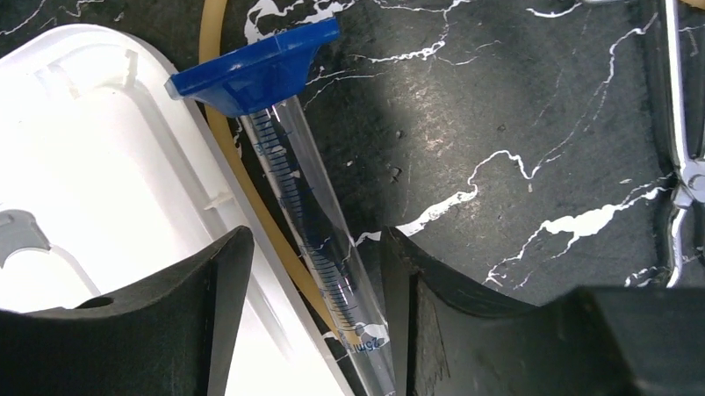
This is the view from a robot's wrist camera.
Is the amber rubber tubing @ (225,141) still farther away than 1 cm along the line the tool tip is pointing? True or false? true
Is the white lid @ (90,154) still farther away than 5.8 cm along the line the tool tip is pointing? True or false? false
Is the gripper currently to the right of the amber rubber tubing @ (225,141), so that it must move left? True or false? true
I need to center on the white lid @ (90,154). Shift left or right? left
